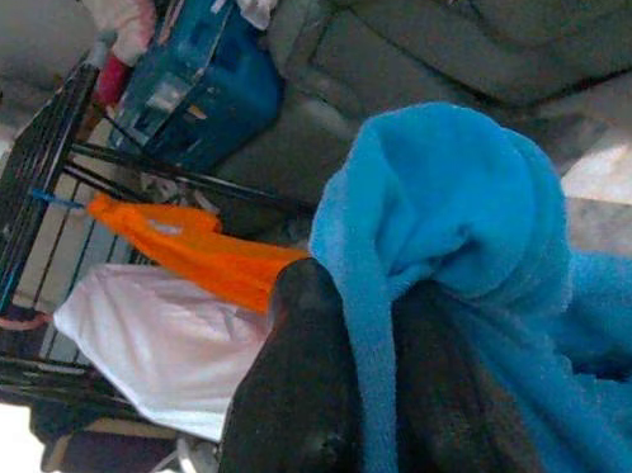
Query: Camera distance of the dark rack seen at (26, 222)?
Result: 70.3 centimetres.
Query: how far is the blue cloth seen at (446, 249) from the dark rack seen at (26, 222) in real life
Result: 74.9 centimetres.
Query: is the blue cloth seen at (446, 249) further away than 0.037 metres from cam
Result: Yes.
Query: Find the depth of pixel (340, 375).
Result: 6.0 centimetres.
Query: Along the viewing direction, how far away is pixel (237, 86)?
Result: 106.8 centimetres.
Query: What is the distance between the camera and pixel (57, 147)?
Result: 71.8 centimetres.
